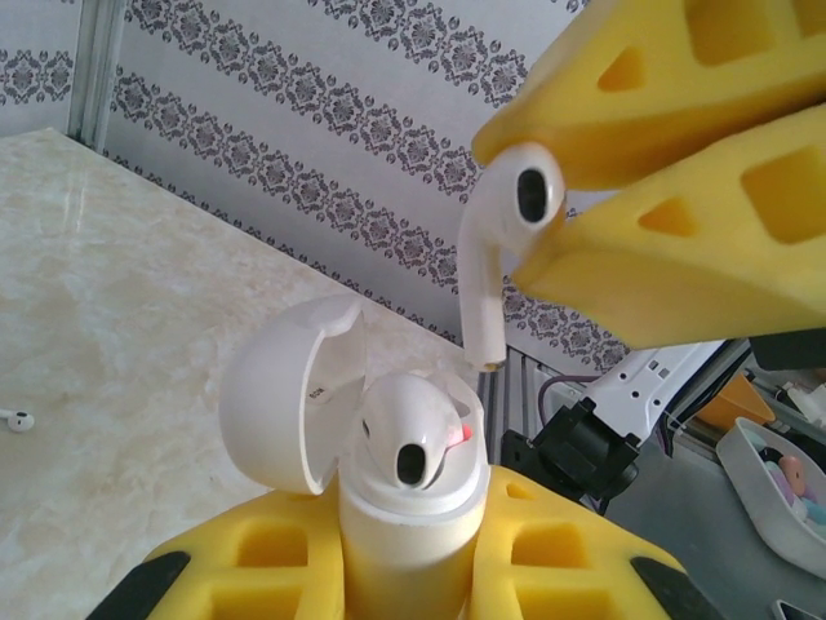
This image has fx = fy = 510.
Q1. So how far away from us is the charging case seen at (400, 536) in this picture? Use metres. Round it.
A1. Approx. 0.06 m

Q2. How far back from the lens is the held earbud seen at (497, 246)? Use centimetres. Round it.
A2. Approx. 7 cm

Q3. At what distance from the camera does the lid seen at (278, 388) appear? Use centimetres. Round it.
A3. Approx. 7 cm

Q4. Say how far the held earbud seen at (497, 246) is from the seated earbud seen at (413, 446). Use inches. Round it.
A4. Approx. 1 in

